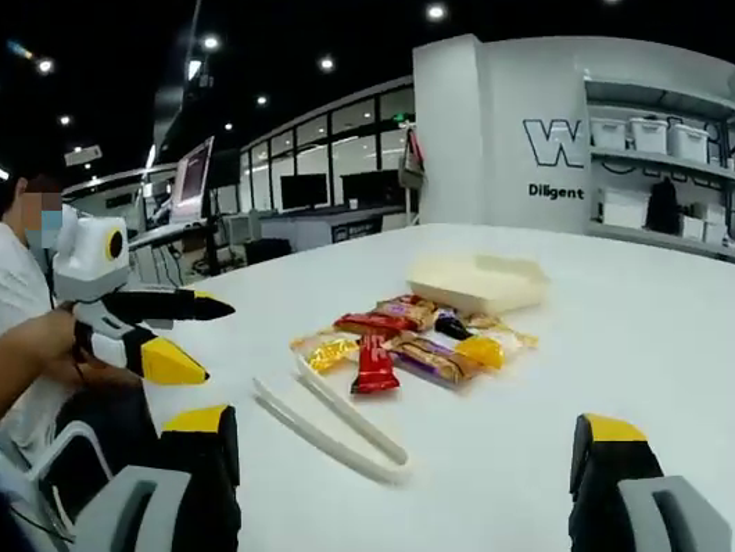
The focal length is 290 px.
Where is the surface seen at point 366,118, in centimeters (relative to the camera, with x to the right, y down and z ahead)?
(-6.0, -228.5, 382.0)

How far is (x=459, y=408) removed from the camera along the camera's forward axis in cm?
19.0

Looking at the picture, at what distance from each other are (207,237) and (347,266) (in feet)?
1.921

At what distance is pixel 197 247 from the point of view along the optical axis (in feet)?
14.116

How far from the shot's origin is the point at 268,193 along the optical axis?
5.328m

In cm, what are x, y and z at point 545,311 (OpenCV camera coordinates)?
(23.0, 4.5, 32.7)

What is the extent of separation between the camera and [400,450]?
0.498 feet

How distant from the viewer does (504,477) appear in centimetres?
12.4

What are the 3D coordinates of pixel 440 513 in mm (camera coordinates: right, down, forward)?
(34, 123, 110)

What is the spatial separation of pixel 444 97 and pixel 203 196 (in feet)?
8.407

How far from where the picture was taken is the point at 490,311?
0.315 metres

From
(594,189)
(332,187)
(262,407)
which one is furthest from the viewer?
(332,187)

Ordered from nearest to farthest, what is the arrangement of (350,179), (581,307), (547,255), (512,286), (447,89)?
(581,307), (512,286), (547,255), (447,89), (350,179)

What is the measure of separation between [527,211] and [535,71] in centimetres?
146.2

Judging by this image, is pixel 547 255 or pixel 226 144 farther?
pixel 226 144

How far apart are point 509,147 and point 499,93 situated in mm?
589

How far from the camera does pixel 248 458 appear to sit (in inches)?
6.13

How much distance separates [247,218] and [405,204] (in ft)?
9.685

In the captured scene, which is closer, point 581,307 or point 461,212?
point 581,307

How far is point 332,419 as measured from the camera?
0.194m

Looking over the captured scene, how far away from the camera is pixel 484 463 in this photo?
5.42 inches

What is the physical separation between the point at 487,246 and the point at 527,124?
7.554 feet
